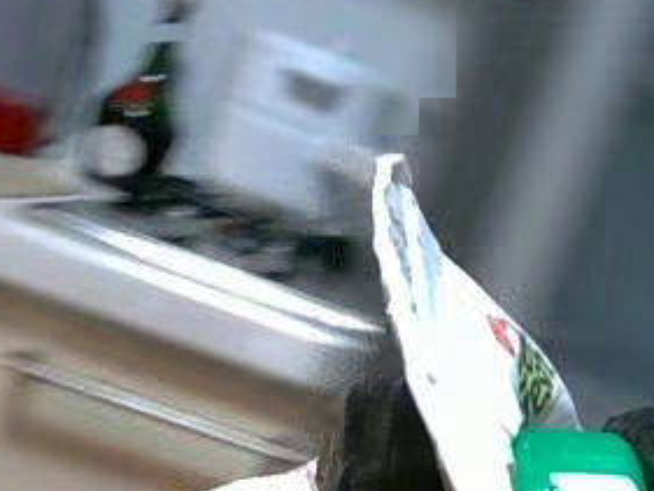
closest between pixel 19,124 and pixel 180,452:
pixel 180,452
pixel 145,319 distance from lens:
65.0 cm
pixel 15,366 distance from lens:
66.1 cm
dist pixel 180,452 to pixel 212,331:
9.1 cm
